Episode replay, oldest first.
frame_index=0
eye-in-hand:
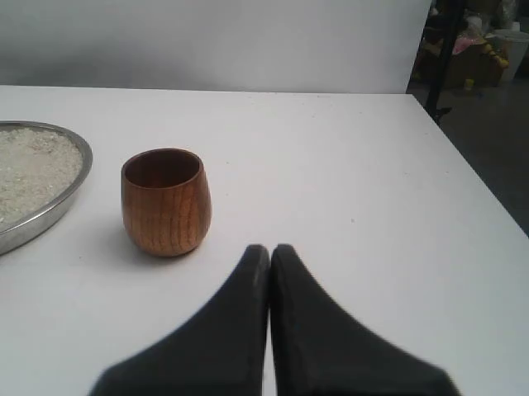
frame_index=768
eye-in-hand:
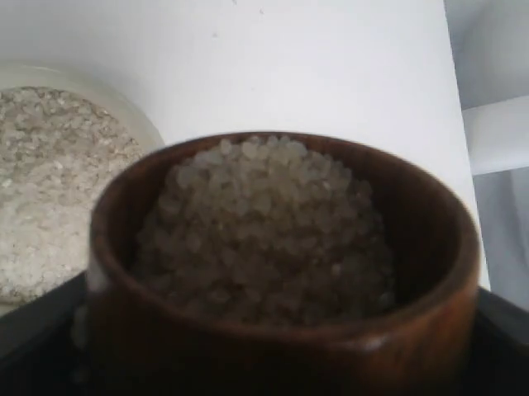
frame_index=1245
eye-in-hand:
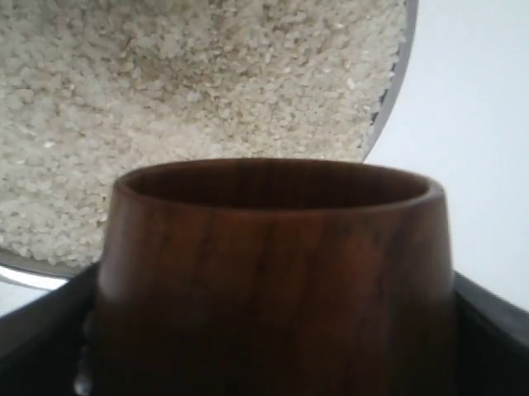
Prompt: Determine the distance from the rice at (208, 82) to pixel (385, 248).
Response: 0.131 m.

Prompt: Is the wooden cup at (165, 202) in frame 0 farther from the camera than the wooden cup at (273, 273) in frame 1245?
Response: Yes.

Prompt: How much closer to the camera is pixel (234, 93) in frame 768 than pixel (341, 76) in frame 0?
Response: 0.378 m.

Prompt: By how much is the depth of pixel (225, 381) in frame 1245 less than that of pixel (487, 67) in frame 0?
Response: 2.685 m.

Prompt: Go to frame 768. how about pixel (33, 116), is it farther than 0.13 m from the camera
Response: Yes.

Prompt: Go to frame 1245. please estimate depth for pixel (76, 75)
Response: 0.155 m.

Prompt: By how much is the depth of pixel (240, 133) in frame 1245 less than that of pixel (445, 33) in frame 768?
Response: 0.267 m.

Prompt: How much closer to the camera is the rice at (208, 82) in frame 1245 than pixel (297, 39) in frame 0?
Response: 0.479 m.

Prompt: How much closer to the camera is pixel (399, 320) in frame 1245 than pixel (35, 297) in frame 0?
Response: 0.251 m.

